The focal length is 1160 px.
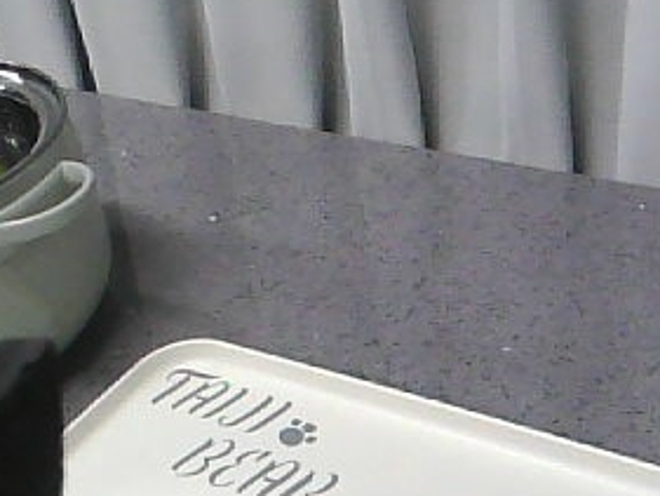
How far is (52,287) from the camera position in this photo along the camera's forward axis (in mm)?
651

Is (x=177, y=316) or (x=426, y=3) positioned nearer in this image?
(x=177, y=316)

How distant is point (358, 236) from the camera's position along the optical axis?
0.781 m

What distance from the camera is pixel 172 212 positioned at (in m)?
0.837

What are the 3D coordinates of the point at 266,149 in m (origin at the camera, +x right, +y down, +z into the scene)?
(-0.049, -0.076, 0.903)

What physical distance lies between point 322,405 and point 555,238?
8.30 inches

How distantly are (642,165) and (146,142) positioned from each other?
15.47 inches

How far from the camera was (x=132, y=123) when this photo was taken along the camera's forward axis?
97.2 centimetres

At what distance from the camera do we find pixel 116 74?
1005mm

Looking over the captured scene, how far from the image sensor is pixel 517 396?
62.2 centimetres

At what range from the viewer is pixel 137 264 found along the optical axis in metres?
0.782

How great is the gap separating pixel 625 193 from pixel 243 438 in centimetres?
32.6

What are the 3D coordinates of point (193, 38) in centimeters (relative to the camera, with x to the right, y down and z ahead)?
(-11.4, -17.5, 97.3)

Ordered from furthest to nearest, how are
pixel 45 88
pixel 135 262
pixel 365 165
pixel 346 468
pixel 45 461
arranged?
pixel 365 165
pixel 135 262
pixel 45 88
pixel 346 468
pixel 45 461

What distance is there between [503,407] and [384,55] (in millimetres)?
326

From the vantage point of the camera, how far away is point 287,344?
0.687 m

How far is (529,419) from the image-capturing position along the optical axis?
604 millimetres

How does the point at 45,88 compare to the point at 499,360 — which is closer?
the point at 499,360

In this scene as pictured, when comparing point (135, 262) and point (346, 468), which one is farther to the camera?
point (135, 262)

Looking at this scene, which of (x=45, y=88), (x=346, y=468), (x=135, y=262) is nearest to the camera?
(x=346, y=468)

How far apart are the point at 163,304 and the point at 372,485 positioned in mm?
219

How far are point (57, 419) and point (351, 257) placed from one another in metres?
0.642

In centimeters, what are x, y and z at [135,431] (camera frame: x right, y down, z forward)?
(-10.2, 9.6, 63.6)
